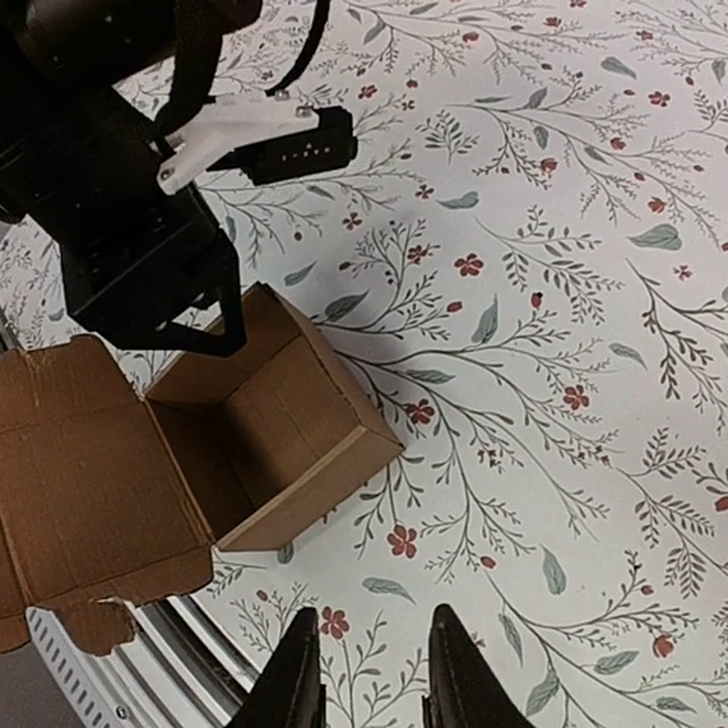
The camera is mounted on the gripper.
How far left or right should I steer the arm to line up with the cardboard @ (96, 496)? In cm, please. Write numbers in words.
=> Thirteen centimetres to the left
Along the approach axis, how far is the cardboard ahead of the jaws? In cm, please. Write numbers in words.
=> Eleven centimetres
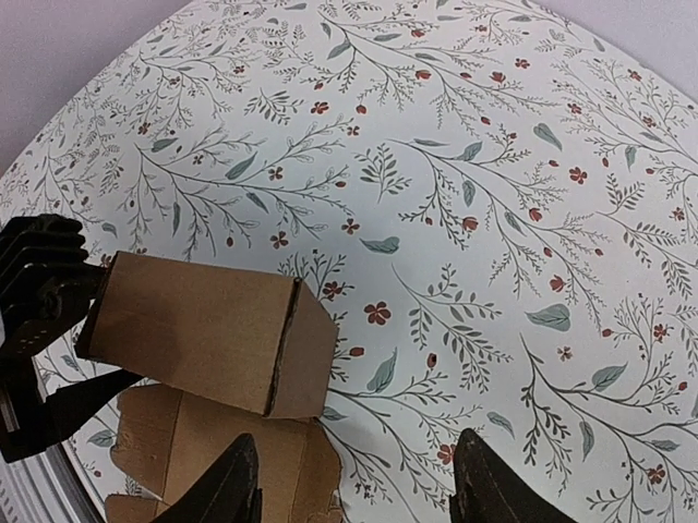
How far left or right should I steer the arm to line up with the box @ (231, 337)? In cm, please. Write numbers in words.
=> Five centimetres to the left
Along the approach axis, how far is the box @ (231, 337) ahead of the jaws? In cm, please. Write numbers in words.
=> Six centimetres
